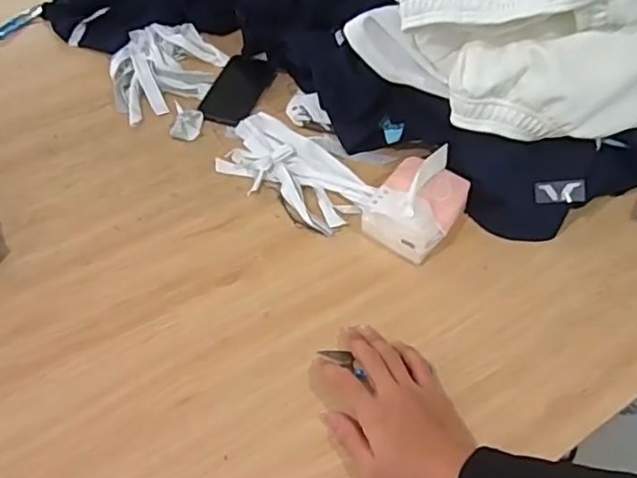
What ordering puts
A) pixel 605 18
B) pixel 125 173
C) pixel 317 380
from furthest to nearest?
pixel 125 173
pixel 605 18
pixel 317 380

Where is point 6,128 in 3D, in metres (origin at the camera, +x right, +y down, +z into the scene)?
(-0.472, -0.166, 0.844)

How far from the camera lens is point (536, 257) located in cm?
73.3

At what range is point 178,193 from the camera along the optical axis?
0.777 m

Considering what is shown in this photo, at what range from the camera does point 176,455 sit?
0.560m

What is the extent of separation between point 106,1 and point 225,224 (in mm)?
540

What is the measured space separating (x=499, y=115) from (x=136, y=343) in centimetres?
50.0

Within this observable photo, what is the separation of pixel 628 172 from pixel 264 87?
21.40 inches

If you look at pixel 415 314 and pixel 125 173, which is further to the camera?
pixel 125 173

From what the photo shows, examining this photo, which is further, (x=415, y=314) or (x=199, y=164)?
(x=199, y=164)

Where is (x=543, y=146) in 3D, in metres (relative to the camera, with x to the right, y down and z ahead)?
(0.274, -0.114, 0.736)

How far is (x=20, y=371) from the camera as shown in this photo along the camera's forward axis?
0.600 m

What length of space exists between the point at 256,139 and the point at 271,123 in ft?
0.129

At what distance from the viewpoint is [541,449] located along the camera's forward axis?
0.586m

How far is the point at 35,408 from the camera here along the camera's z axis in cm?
57.3

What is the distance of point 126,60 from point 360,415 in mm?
677

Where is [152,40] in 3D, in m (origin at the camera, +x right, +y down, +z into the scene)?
(-0.278, -0.330, 0.948)

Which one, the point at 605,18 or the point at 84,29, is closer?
the point at 605,18

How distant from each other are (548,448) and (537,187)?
323 mm

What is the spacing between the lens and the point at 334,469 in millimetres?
565

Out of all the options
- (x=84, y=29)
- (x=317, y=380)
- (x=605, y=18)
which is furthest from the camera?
(x=84, y=29)

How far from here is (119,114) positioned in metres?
0.867

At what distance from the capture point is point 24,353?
615mm
